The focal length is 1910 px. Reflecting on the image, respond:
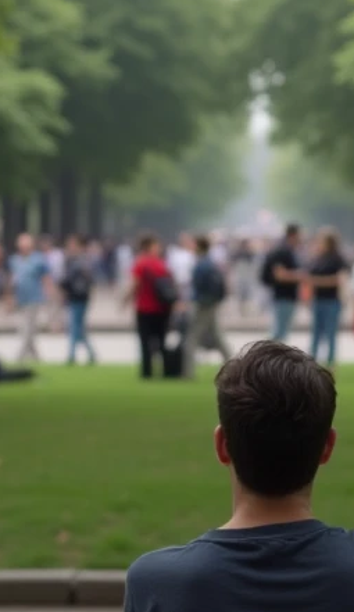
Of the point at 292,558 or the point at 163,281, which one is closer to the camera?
the point at 292,558

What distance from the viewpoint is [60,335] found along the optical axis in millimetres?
36761

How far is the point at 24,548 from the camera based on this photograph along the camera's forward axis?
366 inches

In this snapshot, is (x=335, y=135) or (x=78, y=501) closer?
(x=78, y=501)

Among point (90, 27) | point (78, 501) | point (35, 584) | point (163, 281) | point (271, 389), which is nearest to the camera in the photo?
point (271, 389)

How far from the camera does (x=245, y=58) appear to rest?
56.8m

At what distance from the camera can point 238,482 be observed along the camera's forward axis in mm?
2988

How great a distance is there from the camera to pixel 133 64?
55484 mm

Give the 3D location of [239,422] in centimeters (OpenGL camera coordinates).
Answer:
(9, -18, -290)

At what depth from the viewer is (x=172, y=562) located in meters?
2.97

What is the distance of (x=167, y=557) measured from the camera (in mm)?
2998

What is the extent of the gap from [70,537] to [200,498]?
117 centimetres

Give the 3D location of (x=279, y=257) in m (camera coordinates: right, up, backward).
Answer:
(1.23, 0.58, -22.82)

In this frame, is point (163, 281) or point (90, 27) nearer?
point (163, 281)

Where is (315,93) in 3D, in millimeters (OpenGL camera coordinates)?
(4021, 6158, -55157)

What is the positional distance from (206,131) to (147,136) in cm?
1071

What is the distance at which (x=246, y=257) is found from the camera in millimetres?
43404

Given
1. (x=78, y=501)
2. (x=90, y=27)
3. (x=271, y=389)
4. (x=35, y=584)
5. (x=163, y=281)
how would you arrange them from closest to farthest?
(x=271, y=389) < (x=35, y=584) < (x=78, y=501) < (x=163, y=281) < (x=90, y=27)

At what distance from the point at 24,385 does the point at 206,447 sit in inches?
323

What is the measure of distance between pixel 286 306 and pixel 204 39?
34.9m

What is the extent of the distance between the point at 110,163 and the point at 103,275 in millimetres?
5979

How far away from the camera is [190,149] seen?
62566mm

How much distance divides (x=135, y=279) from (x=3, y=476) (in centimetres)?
1068
